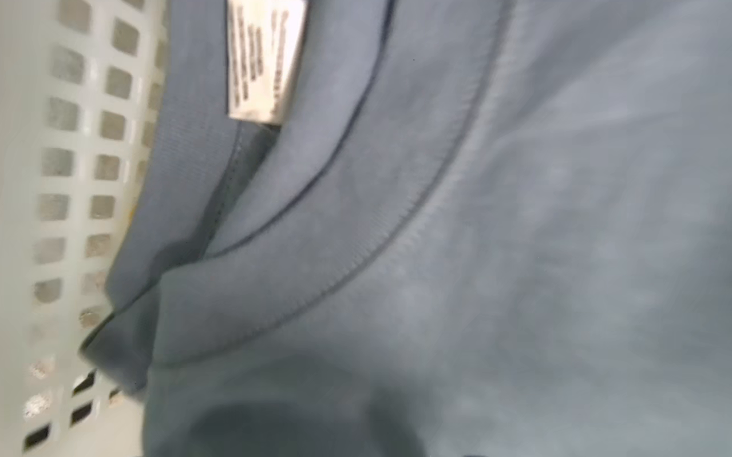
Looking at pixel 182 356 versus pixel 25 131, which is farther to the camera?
pixel 182 356

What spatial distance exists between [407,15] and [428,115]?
0.021 meters

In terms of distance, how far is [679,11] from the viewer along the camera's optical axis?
8.9 centimetres

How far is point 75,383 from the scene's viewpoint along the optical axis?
4.15 inches

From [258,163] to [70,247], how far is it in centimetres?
5.7

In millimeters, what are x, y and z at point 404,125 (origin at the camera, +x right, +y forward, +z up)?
(8, 94, 22)

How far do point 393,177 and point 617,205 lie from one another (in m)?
0.049

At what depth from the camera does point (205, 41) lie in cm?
9.8

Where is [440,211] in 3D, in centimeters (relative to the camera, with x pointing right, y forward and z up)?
(1.7, 9.6, 0.3)

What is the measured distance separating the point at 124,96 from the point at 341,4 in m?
0.064

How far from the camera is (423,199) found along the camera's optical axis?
3.75 inches

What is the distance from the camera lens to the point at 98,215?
0.102 m

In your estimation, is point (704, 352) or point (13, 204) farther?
point (704, 352)

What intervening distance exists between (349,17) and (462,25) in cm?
2.4

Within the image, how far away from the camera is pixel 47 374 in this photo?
95 mm

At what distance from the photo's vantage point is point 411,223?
0.317 feet

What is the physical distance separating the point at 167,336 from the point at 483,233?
0.293 ft

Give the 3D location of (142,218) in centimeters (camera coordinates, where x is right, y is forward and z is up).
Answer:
(-6.7, 10.7, 0.3)

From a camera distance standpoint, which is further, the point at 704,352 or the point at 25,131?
the point at 704,352

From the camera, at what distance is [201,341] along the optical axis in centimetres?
10.4

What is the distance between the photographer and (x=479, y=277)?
102mm
